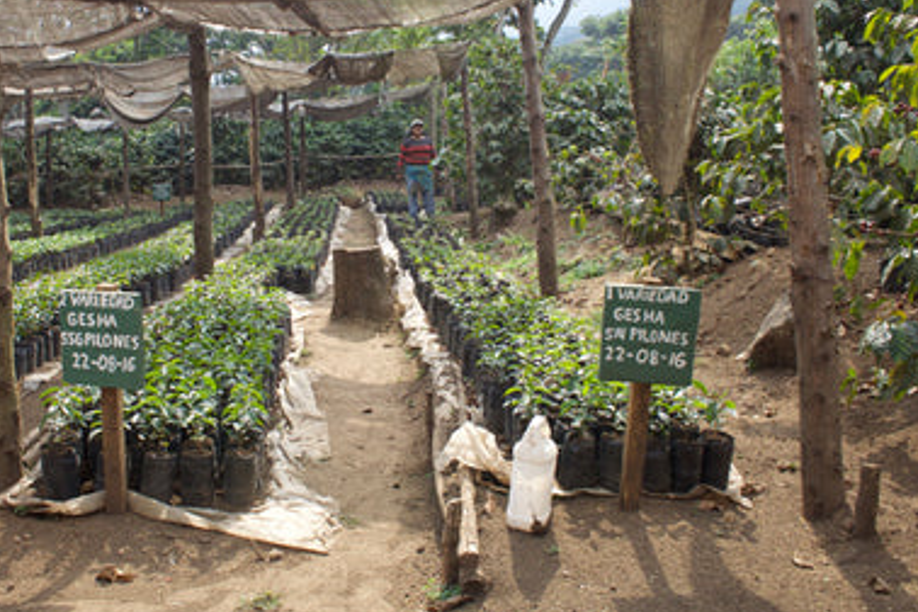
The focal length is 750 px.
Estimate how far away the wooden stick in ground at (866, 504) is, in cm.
309.2
